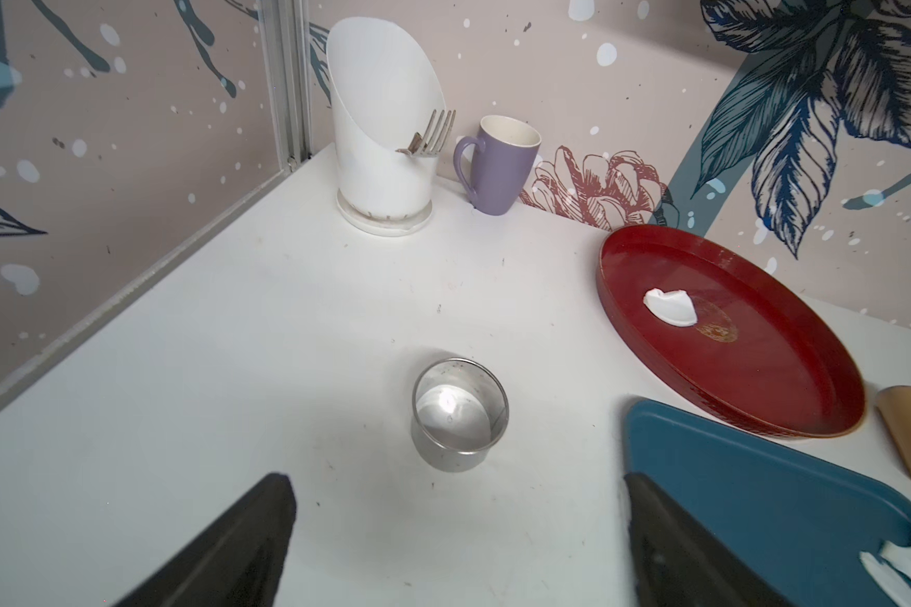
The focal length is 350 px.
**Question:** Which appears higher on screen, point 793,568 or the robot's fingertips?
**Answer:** The robot's fingertips.

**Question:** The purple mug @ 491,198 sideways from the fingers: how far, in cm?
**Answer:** Right: 4.3cm.

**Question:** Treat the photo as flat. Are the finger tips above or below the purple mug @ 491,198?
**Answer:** Below.

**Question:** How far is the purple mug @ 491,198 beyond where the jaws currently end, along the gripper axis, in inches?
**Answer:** Approx. 16.1in.

